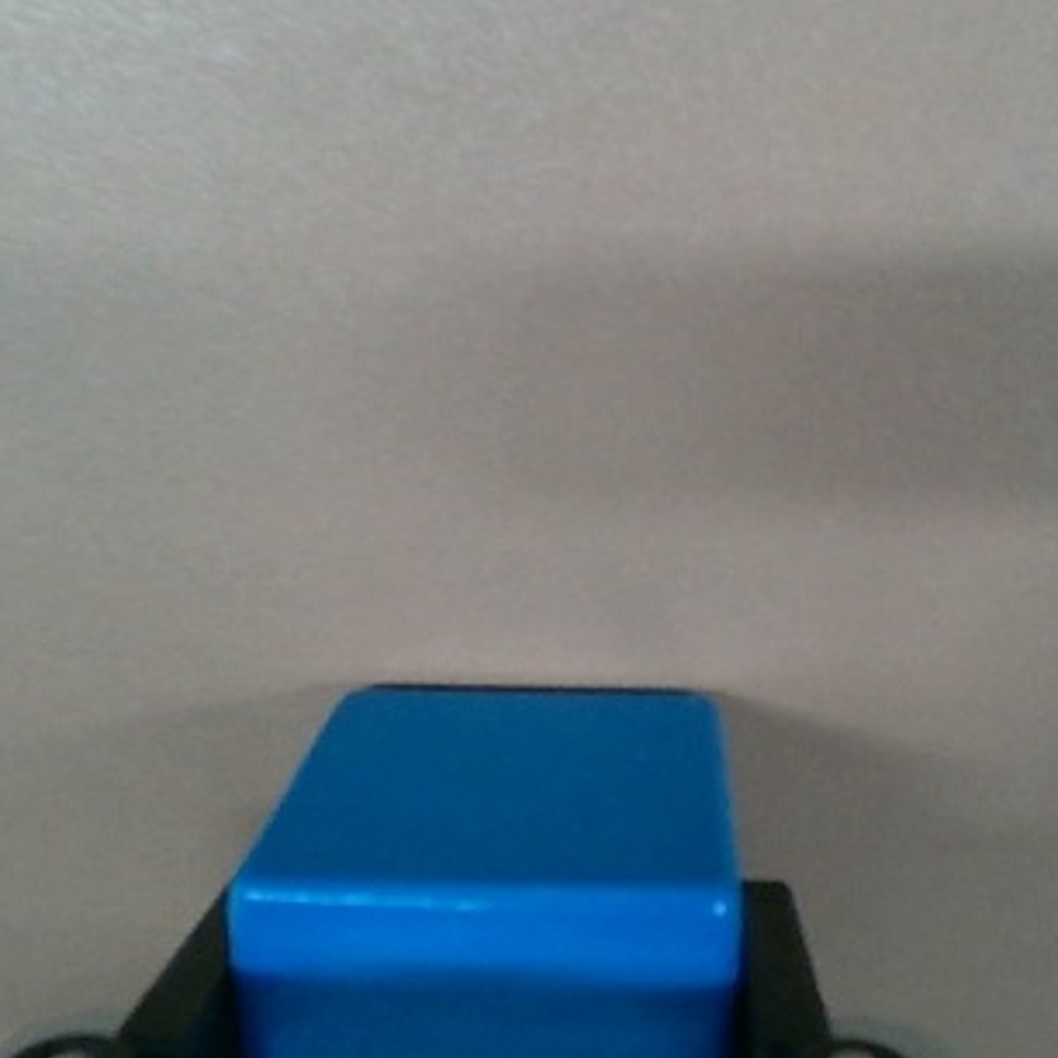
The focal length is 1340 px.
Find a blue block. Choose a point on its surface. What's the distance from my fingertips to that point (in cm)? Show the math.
Where the fingertips would meet: pixel (515, 955), depth ~ 16.4 cm
Blue block: pixel (482, 911), depth ~ 12.9 cm
Forward = object depth - fingertip depth = 12.9 - 16.4 = -3.5 cm
Right of the fingertips ~ -0.1 cm
Down from the fingertips ~ -1.7 cm
Straight-line distance = sqrt(forward**2 + right**2 + down**2) = sqrt((-3.5)**2 + (-0.1)**2 + (-1.7)**2) = 3.9 cm
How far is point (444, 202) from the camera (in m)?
0.160
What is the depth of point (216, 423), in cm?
16.8
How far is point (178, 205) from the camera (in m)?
0.162
